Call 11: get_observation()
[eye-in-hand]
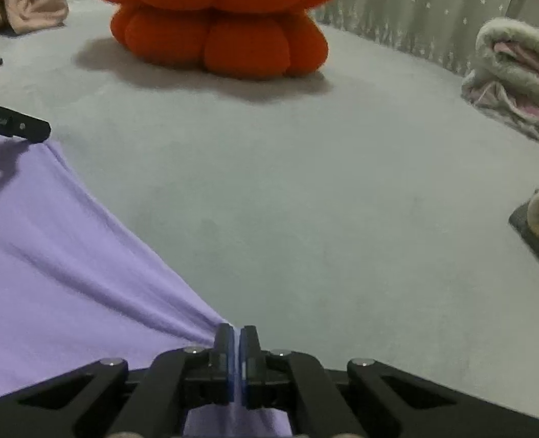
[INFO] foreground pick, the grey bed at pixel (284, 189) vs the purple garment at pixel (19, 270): the purple garment
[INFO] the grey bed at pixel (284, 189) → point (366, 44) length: 1.092 meters
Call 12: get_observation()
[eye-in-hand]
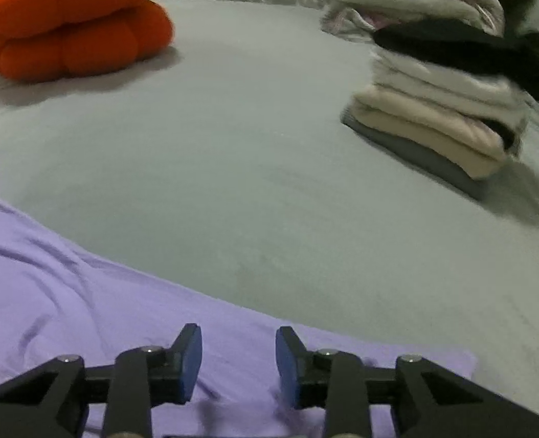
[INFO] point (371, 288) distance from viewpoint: 0.260 meters
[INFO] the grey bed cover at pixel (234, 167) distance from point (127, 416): 0.315 meters
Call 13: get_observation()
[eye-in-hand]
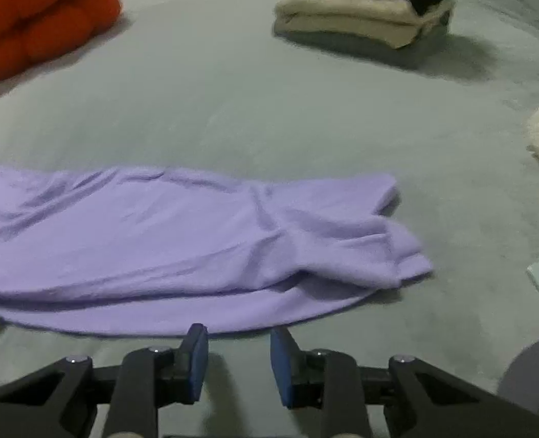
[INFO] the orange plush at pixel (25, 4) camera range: 0.468 meters
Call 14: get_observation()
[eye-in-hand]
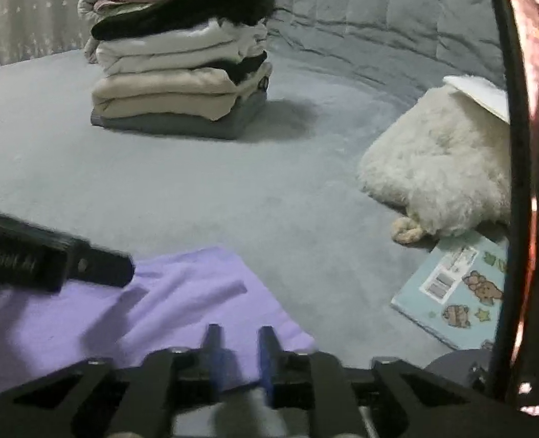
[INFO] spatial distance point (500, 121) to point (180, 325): 0.299 meters
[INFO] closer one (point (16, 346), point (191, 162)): point (16, 346)
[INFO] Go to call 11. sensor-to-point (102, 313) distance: 0.172 meters
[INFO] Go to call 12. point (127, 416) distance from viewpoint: 0.061 meters
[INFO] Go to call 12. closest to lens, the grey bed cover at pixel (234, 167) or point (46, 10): the grey bed cover at pixel (234, 167)
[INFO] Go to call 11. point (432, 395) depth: 0.072 meters
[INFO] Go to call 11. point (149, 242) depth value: 0.226 meters
